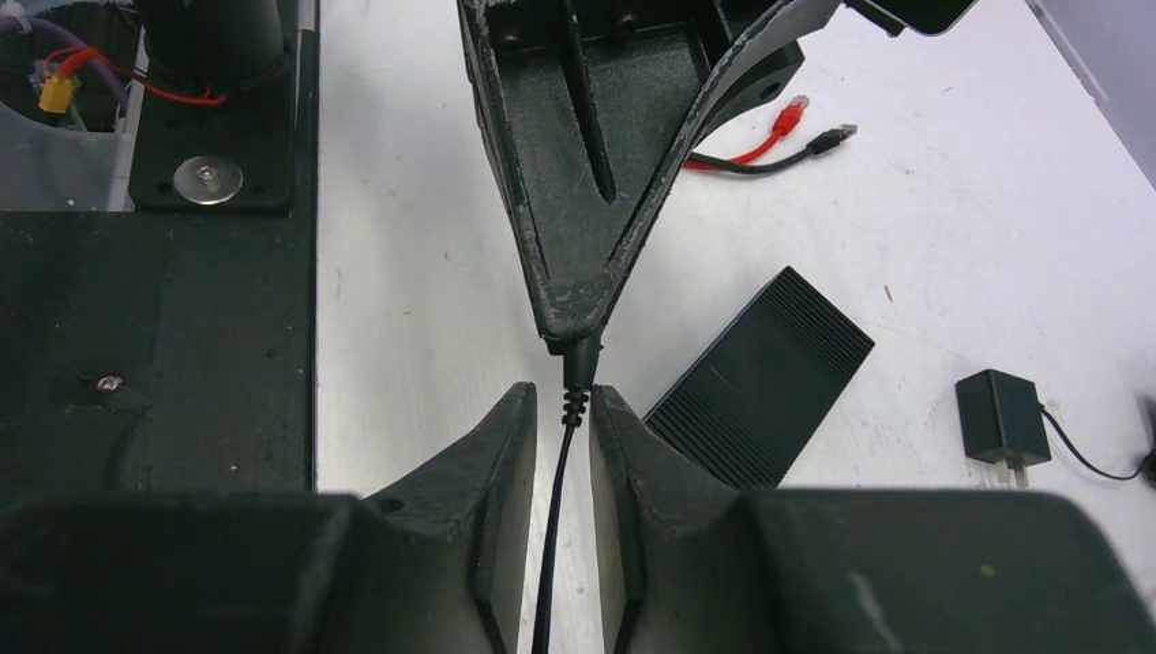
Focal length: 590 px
Q1. Give the depth of the plug located at <1001, 421> relative to the camera. Roughly is fine.
A1. The distance between the lens and the plug located at <1001, 421> is 13 inches.

